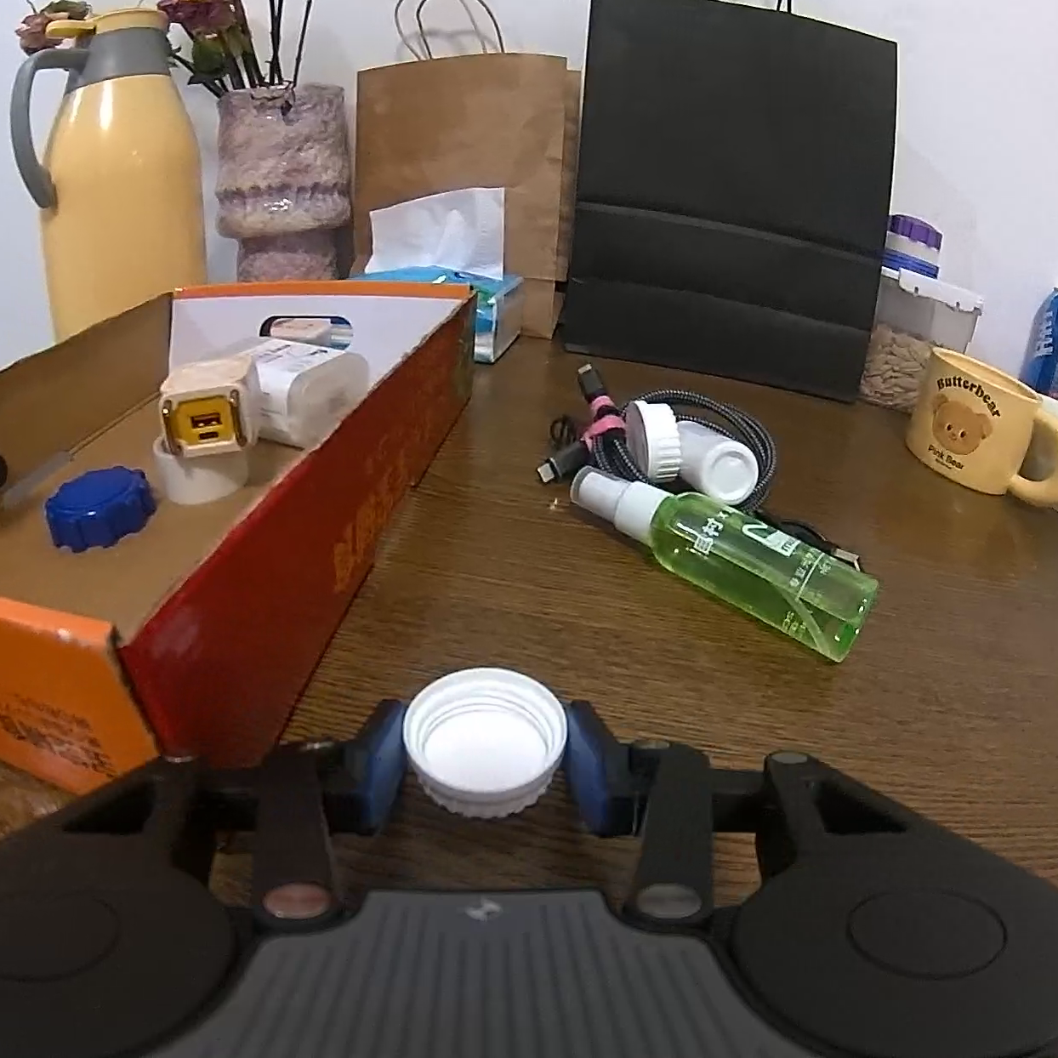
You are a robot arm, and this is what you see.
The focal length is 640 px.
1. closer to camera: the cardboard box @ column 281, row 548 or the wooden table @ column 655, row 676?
cardboard box
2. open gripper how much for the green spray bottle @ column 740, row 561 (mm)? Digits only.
31
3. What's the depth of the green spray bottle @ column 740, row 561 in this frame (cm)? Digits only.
20.6
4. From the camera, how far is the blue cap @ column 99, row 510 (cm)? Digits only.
23.7
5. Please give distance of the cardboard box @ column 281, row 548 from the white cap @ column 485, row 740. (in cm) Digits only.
7.0
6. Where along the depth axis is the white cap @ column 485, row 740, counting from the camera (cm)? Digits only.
12.0
